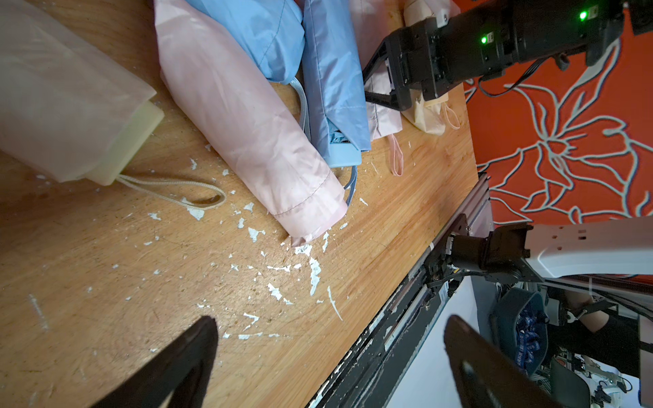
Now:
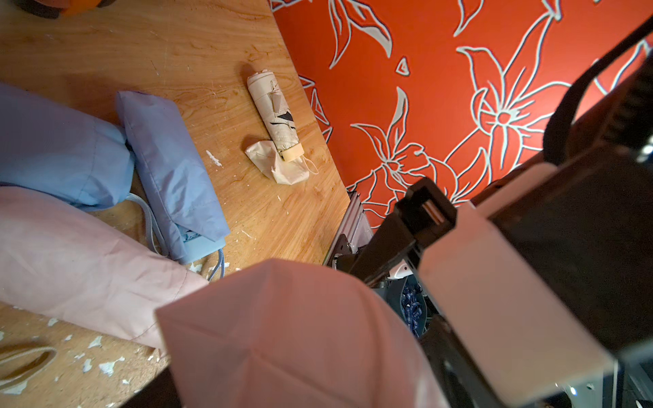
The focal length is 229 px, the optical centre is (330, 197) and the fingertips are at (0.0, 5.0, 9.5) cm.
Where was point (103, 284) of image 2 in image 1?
[270, 142]
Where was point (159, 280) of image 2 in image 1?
[310, 163]
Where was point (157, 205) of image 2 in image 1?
[315, 97]
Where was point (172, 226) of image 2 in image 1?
[324, 121]
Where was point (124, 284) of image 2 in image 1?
[285, 150]
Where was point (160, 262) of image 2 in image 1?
[312, 147]
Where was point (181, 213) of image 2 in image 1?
[334, 108]
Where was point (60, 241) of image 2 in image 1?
[248, 84]
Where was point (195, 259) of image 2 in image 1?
[335, 166]
